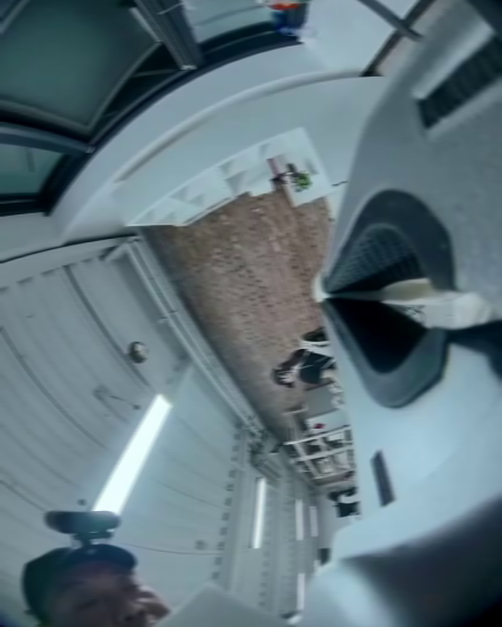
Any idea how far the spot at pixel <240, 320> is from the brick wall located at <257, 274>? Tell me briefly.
Looks like 0.69 meters.
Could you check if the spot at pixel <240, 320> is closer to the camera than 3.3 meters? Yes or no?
yes
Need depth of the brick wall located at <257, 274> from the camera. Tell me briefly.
2.10 meters.
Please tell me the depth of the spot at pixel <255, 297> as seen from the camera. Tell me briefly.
Maybe 2.24 meters.
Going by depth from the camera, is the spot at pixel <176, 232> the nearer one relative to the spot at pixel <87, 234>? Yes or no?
no
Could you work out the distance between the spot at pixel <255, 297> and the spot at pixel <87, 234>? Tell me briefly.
Roughly 2.01 meters.
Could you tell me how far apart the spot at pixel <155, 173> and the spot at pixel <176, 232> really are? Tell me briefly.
Close to 1.25 meters.
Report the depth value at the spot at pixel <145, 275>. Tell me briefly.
About 1.72 meters.
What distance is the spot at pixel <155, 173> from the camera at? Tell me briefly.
It's roughly 0.71 meters from the lens.
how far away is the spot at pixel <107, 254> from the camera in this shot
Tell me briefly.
The camera is 1.61 meters from the spot at pixel <107, 254>.
